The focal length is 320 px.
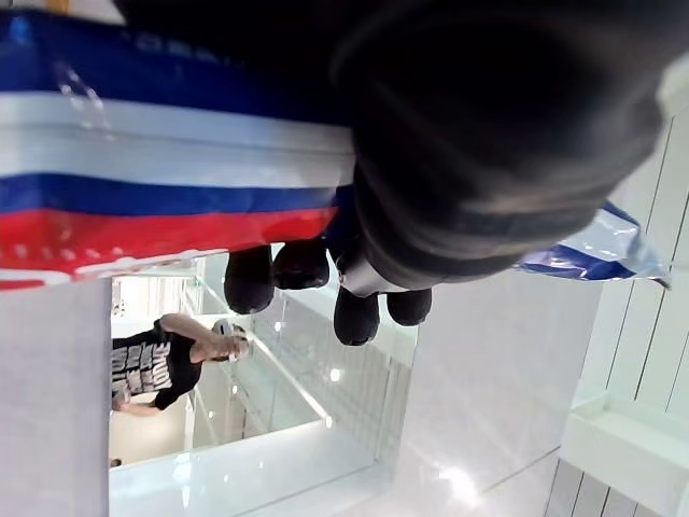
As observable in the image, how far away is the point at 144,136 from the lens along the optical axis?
2.37 inches

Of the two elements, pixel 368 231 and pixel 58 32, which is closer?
pixel 58 32

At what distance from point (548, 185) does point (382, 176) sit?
3.1 cm

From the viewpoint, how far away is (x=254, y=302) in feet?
0.435

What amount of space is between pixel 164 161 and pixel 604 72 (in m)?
0.075

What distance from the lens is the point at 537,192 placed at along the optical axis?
61 mm

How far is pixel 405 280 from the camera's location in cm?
9.1

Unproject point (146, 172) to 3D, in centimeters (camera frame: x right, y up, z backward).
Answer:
(-3.9, 1.9, -6.3)

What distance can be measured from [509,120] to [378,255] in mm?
44

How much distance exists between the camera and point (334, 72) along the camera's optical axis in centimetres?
6.2

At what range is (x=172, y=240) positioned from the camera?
7.2 centimetres

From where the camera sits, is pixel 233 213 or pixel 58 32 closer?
pixel 58 32

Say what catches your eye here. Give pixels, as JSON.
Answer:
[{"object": "dark printed shirt", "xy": [151, 366]}]

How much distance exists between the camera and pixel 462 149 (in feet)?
0.179

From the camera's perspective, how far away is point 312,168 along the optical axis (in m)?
0.076

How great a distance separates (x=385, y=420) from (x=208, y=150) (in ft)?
3.161

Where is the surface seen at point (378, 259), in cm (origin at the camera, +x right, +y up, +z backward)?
(0.7, 0.3, -8.7)

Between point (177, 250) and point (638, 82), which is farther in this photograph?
point (177, 250)
